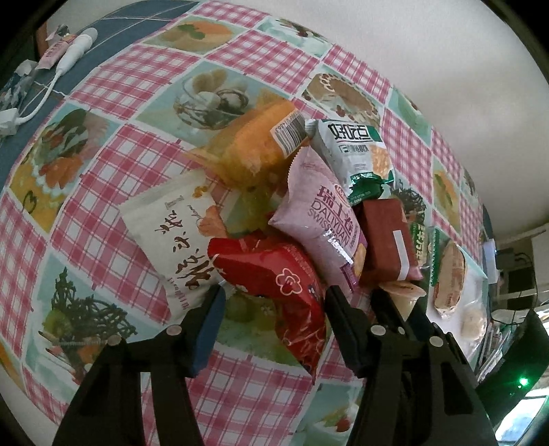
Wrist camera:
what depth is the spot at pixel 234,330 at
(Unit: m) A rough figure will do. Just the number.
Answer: 0.13
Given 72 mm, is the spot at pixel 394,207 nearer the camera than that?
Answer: no
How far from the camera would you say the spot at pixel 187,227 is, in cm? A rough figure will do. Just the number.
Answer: 12
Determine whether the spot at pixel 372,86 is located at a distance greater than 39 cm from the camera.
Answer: no
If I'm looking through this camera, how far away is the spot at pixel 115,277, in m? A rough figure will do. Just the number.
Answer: 0.11
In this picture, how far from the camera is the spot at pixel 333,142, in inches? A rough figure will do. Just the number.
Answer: 5
